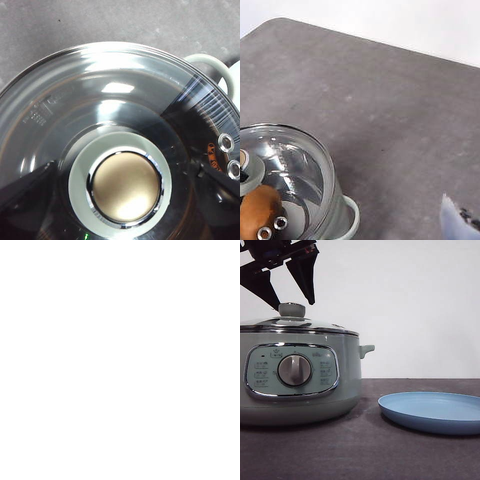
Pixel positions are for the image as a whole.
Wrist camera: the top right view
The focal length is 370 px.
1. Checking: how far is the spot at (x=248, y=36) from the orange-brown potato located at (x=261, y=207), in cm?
around 66.3 cm
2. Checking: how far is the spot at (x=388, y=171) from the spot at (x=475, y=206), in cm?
around 14.5 cm
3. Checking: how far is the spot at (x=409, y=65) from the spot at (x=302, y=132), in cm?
around 39.6 cm
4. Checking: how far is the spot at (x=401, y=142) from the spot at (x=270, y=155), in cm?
around 24.8 cm
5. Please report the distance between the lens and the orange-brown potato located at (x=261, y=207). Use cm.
around 48.9 cm
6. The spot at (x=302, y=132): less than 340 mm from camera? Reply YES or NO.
NO
